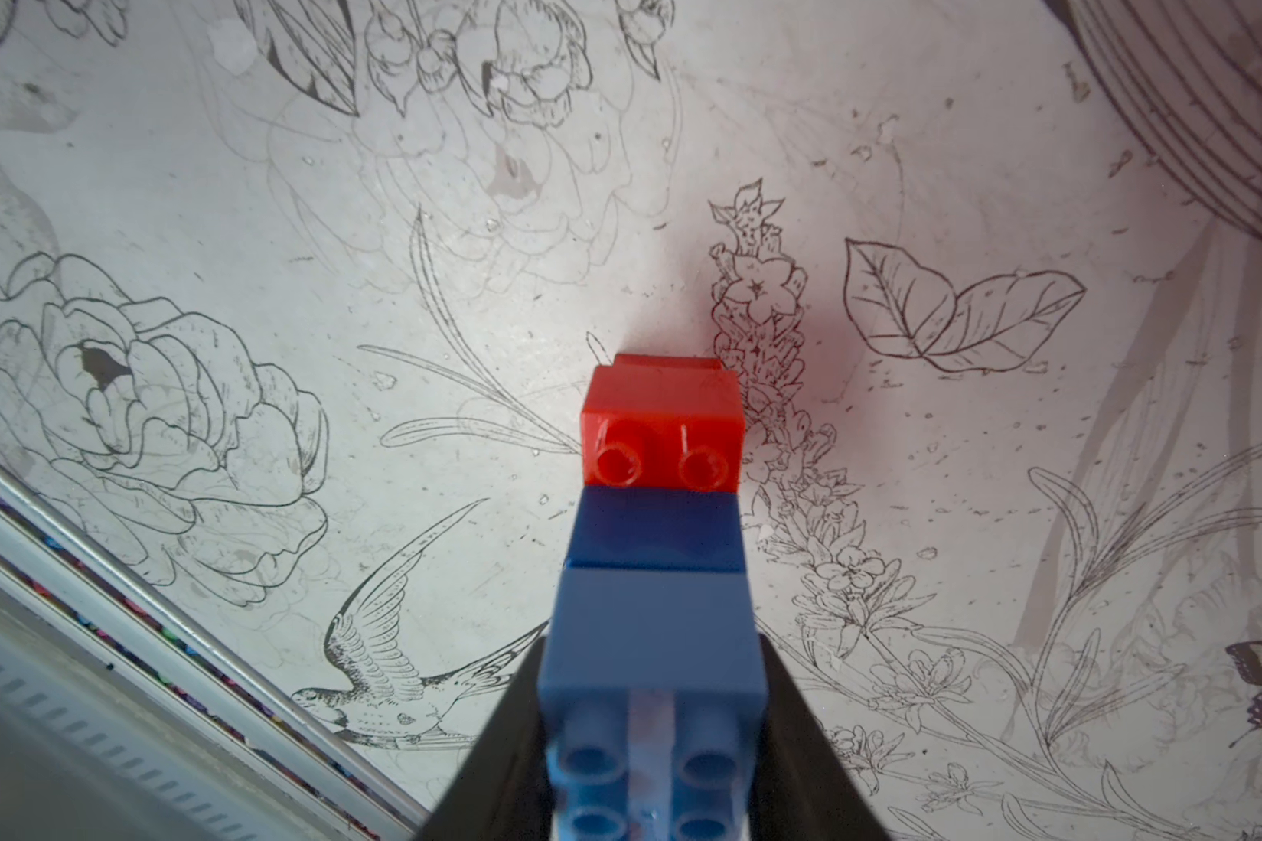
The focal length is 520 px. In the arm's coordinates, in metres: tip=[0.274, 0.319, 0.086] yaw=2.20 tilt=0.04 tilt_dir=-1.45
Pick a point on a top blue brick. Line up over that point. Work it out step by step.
Top blue brick: pixel (653, 637)
Going straight down, the gripper lands at: (653, 668)
Gap right in the picture ≈ 0.001 m
Gap up in the picture ≈ 0.019 m
Picture right, in the arm's axes = (cos(yaw), sin(yaw)) = (cos(2.20), sin(2.20)) = (-0.589, 0.808)
Picture up, in the arm's axes = (-sin(yaw), cos(yaw)) = (-0.808, -0.589)
Move = gap right × picture right + gap up × picture up = 0.001 × (-0.589, 0.808) + 0.019 × (-0.808, -0.589) = (-0.016, -0.010) m
Target = tip + move = (0.274, 0.319) + (-0.016, -0.010) = (0.258, 0.309) m
Length of the move = √((-0.016)² + (-0.010)²) = 0.019 m
Lined up before the move (within 0.02 m)? 0.019 < 0.02, so yes
